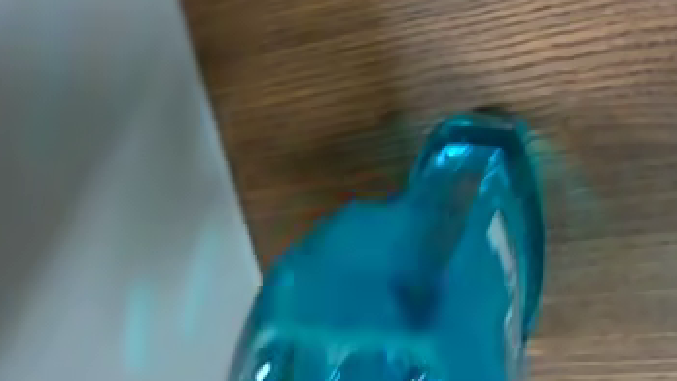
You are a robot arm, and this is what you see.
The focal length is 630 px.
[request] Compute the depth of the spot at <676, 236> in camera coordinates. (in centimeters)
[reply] approximately 17.3 cm
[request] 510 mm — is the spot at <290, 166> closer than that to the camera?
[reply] yes
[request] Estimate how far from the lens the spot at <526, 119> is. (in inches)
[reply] approximately 7.1 in
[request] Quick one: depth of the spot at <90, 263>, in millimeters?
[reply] approximately 155 mm
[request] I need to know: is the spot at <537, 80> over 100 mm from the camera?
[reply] yes
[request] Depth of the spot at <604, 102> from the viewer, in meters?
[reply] approximately 0.172 m
